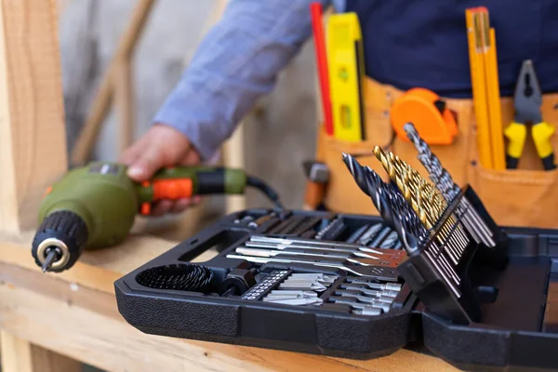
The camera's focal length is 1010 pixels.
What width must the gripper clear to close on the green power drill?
8.7 cm
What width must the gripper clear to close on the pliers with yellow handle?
5.7 cm
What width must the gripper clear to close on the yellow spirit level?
4.6 cm
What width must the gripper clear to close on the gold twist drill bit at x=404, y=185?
1.0 cm
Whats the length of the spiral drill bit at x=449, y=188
13.9 cm
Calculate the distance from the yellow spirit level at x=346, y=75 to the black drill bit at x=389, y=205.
58.9 cm
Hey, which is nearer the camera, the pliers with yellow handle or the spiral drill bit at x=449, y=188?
the spiral drill bit
